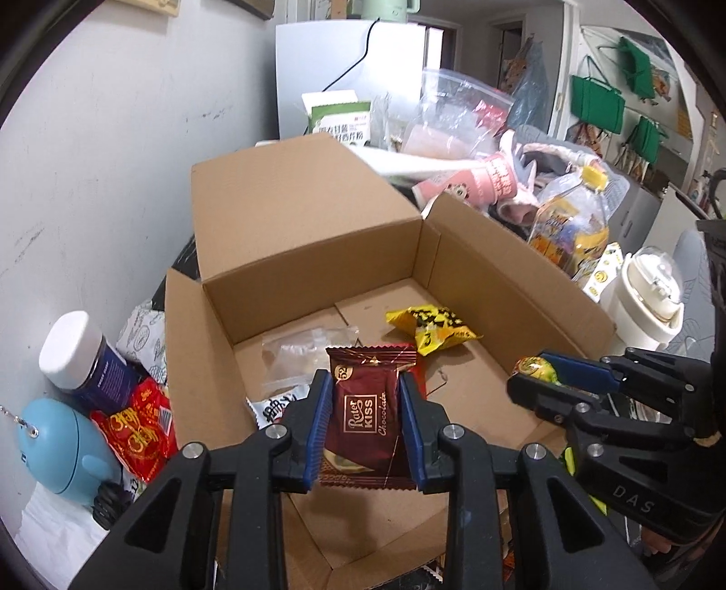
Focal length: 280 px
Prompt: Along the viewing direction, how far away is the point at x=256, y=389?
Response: 23.4 centimetres from the camera.

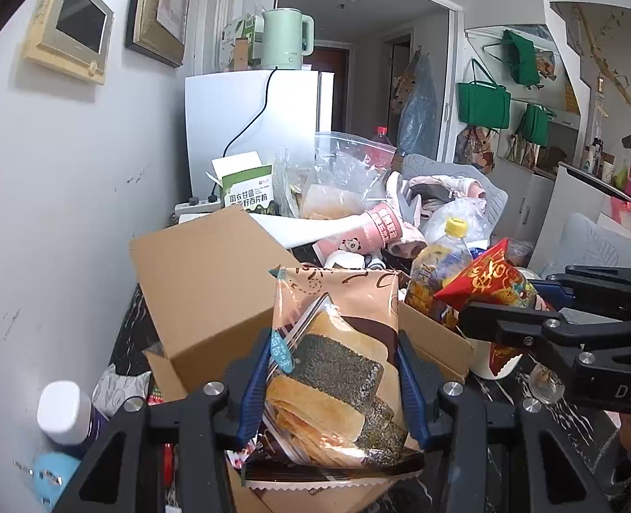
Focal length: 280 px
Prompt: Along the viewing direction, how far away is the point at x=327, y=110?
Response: 89.4 centimetres from the camera.

